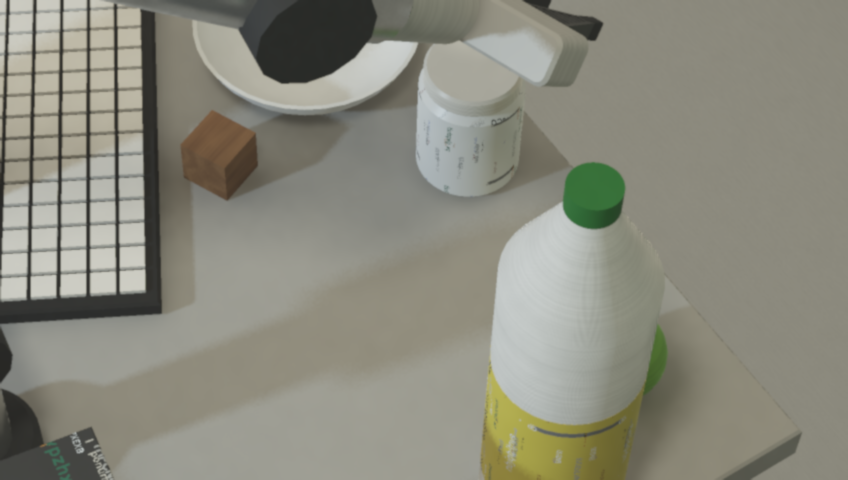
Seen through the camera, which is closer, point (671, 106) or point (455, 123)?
point (455, 123)

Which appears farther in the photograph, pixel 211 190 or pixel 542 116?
pixel 542 116

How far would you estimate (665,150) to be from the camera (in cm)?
248.7

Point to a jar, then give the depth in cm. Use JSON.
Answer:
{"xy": [468, 121], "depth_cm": 134.8}

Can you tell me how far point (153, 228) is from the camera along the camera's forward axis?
4.516 ft

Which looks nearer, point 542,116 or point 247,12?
point 247,12

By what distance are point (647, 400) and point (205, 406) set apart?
11.01 inches

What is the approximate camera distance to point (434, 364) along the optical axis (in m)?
1.336

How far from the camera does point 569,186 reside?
103.1 centimetres

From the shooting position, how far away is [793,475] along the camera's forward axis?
7.320 ft

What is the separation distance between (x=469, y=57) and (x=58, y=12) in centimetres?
31.8

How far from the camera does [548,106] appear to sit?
2522mm

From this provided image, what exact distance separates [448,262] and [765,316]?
40.84 inches

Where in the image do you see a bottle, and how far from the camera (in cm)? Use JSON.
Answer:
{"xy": [571, 338], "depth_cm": 106.8}

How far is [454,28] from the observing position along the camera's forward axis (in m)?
1.069

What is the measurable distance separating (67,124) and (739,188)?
120.3 cm

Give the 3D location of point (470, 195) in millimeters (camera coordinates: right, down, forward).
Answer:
(31, -30, 1408)

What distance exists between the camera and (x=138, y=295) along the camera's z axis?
134.5 centimetres

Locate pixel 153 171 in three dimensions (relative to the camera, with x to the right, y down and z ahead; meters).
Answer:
(-0.182, -0.046, 1.404)
